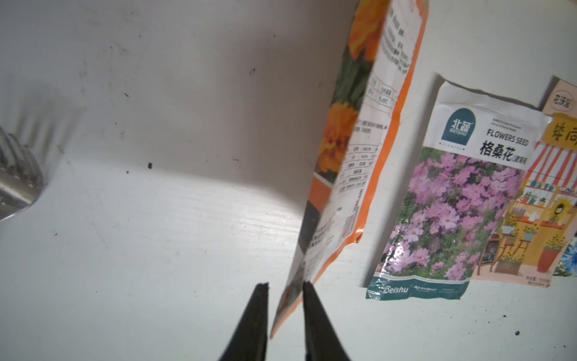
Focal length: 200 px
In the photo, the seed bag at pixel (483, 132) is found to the right of the gripper.
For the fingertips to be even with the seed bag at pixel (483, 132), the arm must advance 3.4in.
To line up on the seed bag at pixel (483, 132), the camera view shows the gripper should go up.
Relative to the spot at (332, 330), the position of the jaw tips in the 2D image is higher.
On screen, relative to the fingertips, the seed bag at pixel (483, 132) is higher.
